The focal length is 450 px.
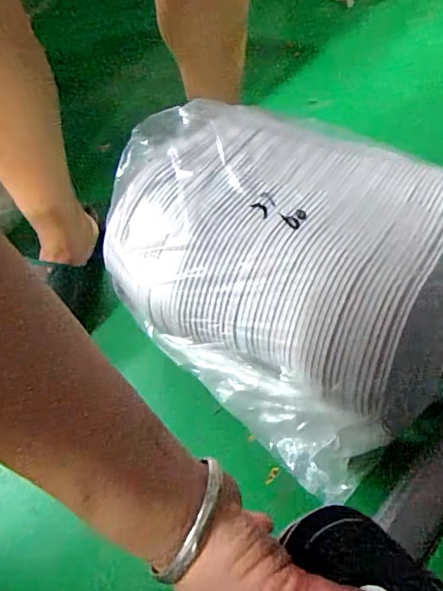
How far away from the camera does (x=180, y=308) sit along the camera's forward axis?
1.181ft

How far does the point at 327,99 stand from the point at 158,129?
791mm

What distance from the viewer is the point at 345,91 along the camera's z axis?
3.421 feet

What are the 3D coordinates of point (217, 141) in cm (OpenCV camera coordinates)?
(-0.4, -13.9, 39.6)

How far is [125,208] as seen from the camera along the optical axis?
0.39 meters

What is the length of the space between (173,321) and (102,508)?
0.19 meters

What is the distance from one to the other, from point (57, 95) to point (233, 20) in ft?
0.72

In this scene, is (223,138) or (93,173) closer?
(223,138)

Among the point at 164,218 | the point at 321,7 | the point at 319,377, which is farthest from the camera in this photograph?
the point at 321,7

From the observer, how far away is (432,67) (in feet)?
3.38

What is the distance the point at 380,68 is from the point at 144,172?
909 millimetres

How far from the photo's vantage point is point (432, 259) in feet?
1.14

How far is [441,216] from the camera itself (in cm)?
36.4

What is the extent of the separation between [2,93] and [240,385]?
38.2 cm

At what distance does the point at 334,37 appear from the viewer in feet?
3.35

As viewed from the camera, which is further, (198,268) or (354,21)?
(354,21)

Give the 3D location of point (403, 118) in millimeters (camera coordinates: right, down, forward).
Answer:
(445, -434, 1052)

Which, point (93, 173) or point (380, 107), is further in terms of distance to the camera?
point (380, 107)

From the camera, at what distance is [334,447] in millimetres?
336

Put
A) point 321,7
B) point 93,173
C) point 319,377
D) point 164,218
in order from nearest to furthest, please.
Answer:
point 319,377
point 164,218
point 93,173
point 321,7

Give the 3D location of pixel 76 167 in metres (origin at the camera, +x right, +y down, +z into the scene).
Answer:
(-0.179, -0.159, 0.552)

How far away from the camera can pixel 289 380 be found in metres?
0.34

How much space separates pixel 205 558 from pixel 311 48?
110.5cm
